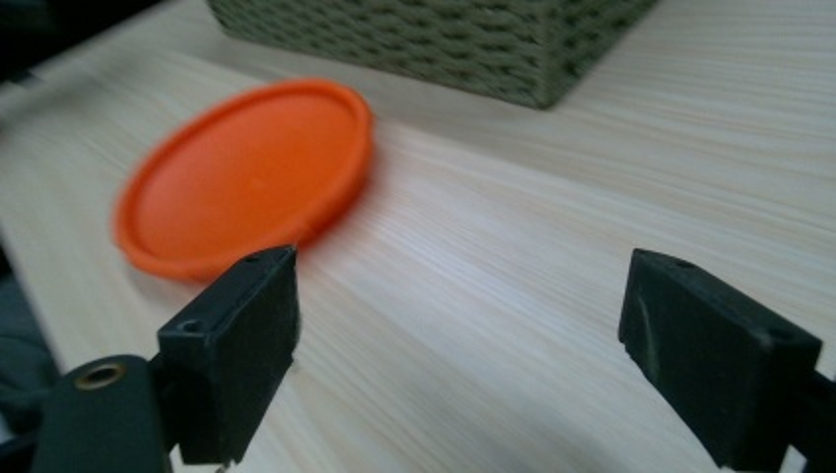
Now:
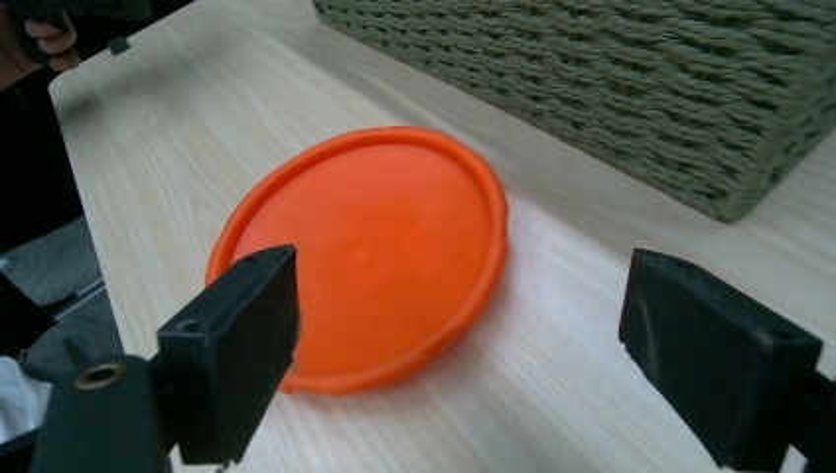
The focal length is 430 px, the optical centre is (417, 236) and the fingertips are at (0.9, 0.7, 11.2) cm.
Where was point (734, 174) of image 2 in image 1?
[534, 62]
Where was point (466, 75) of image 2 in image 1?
[345, 47]
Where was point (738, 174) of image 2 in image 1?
[536, 61]
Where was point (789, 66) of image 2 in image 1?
out of view
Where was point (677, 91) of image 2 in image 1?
[481, 5]
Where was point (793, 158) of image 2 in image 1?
[584, 56]
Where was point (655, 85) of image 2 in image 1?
[467, 6]
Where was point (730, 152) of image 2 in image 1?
[527, 45]
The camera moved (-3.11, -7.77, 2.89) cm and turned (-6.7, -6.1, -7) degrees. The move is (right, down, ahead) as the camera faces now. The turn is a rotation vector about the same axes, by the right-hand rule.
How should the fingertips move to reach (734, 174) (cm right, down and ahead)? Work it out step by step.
In image 1: (534, 62)
Lens distortion: small
Without the rotation = (534, 62) rotated by (6.7, 6.1, 7) degrees = (619, 12)
Parallax in y = 12 - 174 = -162 px
Pixels from centre = 12 - 236 = -224 px
Depth = (focal length * move down - pixels from centre * move ahead) / parallax = (430 * (-7.77) - (-224) * 2.89) / (-162) = (-3341.1 - (-647.36)) / (-162) = -2693.74 / (-162) = 16.6 cm
Right of the camera ~ 12.4 cm
Down from the camera ~ -2.4 cm
Offset = (right, down, depth) - fingertips = (12.4, -2.4, 16.6) - (0.9, 0.7, 11.2) = (11.5, -3.1, 5.4) cm
Is that point where the fingertips would close? no
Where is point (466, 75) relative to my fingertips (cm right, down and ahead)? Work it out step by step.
In image 1: (345, 47)
Lens distortion: small
Without the rotation = (345, 47) rotated by (6.7, 6.1, 7) degrees = (416, -19)
Parallax in y = -19 - 75 = -94 px
Pixels from centre = -19 - 236 = -255 px
Depth = (focal length * move down - pixels from centre * move ahead) / parallax = (430 * (-7.77) - (-255) * 2.89) / (-94) = (-3341.1 - (-736.95)) / (-94) = -2604.15 / (-94) = 27.7 cm
Right of the camera = (x - centre x) * depth / focal length = (466 - 417) * 27.7 / 430 = 3.2 cm
Down from the camera = (y - centre y) * depth / focal length = (75 - 236) * 27.7 / 430 = -10.4 cm
Offset = (right, down, depth) - fingertips = (3.2, -10.4, 27.7) - (0.9, 0.7, 11.2) = (2.3, -11.1, 16.5) cm
Is that point where the fingertips would close? no
